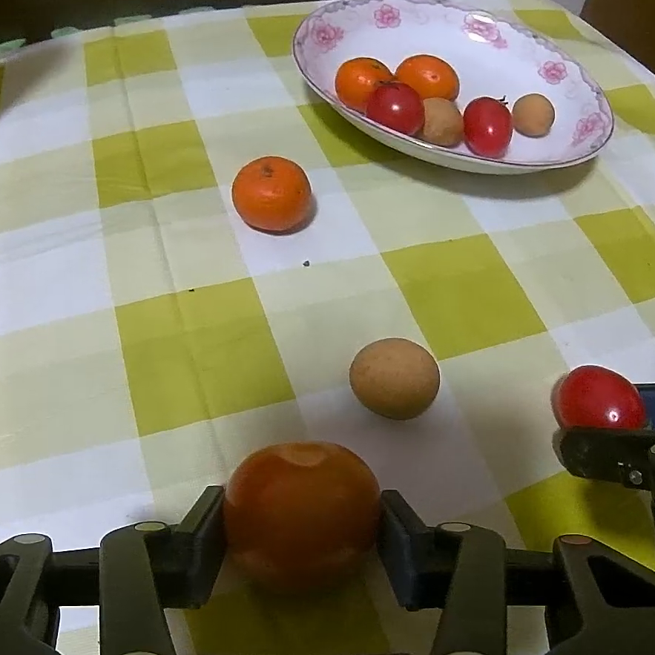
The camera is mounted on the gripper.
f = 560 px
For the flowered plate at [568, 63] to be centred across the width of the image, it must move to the left.
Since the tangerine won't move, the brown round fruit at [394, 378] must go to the left in the image to meet it.
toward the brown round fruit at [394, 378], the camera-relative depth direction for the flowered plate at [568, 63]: closer
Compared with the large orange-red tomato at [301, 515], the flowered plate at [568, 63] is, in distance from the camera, farther.
